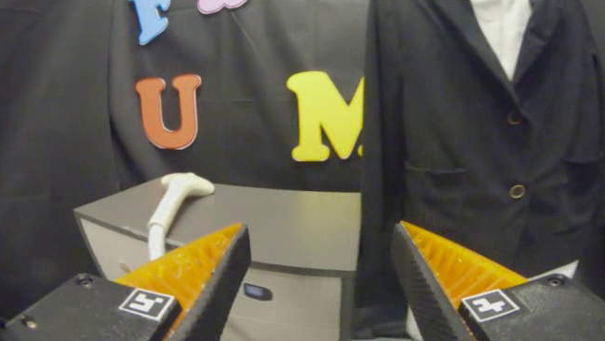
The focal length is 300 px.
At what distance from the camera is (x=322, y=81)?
88.5 cm

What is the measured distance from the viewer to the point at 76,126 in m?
0.909

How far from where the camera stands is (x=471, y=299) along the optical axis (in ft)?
0.252

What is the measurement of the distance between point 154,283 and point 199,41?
1.043 meters

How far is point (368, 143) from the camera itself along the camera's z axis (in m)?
0.506

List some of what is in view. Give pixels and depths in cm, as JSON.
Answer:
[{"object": "dark jacket", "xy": [479, 134], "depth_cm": 38.3}, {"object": "counter", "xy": [284, 223], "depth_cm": 52.9}, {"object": "grey cabinet", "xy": [293, 293], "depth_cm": 39.6}, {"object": "garment steamer", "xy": [177, 195], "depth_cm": 54.1}]

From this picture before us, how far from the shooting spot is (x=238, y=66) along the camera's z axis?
36.69 inches

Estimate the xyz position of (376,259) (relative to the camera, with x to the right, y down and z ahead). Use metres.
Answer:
(0.131, 0.194, 0.528)

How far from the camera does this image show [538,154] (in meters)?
0.363

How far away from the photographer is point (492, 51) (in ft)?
1.120

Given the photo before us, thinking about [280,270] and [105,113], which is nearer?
[280,270]

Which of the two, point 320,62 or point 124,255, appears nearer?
point 124,255

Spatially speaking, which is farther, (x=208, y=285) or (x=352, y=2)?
(x=352, y=2)

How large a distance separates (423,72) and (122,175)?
4.022 feet

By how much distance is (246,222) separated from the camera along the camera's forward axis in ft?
1.733

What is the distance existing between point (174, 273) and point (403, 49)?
44.1 centimetres

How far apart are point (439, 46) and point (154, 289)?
0.458m

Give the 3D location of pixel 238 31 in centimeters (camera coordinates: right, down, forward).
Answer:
(-22.7, -52.1, 89.3)
